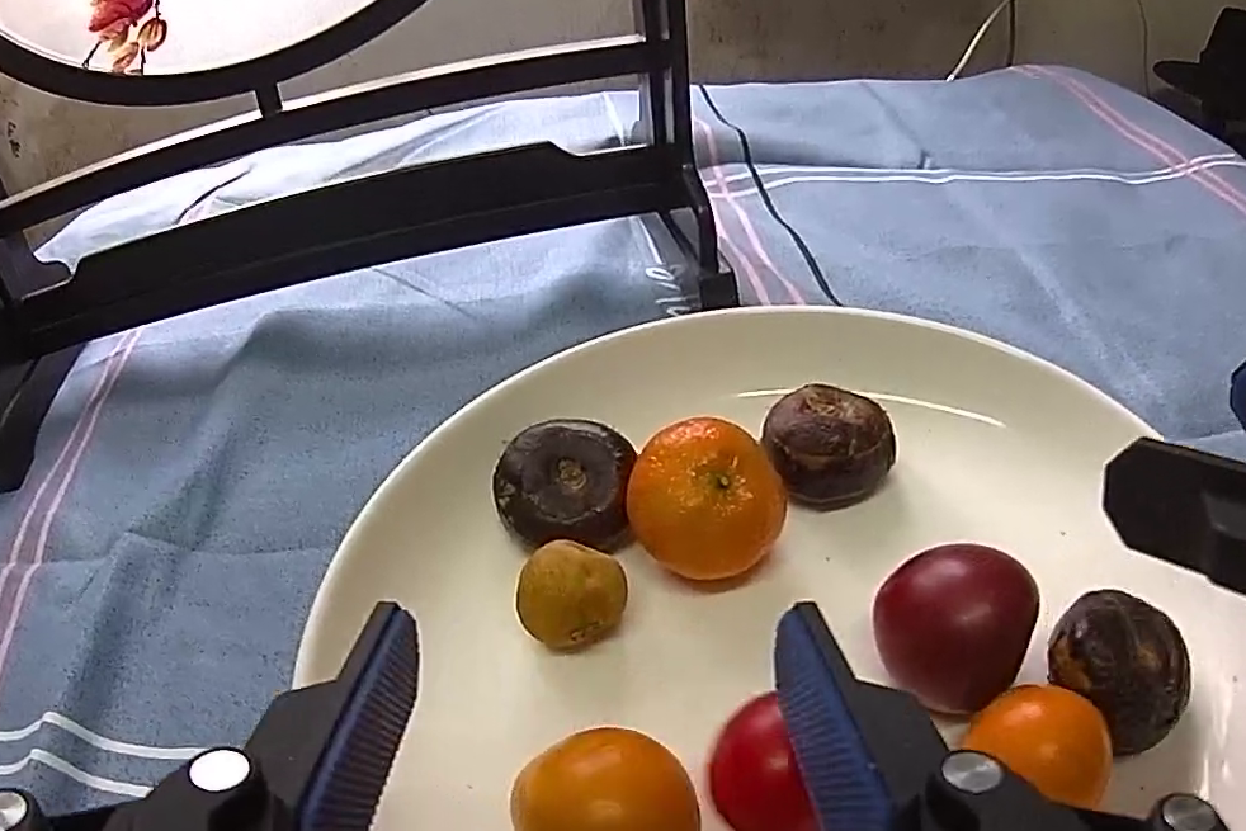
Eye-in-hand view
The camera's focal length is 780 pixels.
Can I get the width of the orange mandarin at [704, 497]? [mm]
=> approximately 44mm
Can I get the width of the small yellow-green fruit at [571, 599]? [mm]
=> approximately 28mm
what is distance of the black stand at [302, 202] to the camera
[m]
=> approximately 0.322m
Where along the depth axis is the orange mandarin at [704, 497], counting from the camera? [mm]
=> approximately 195mm
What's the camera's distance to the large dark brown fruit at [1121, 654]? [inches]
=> approximately 5.9in
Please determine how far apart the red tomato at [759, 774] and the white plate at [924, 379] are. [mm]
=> approximately 153mm
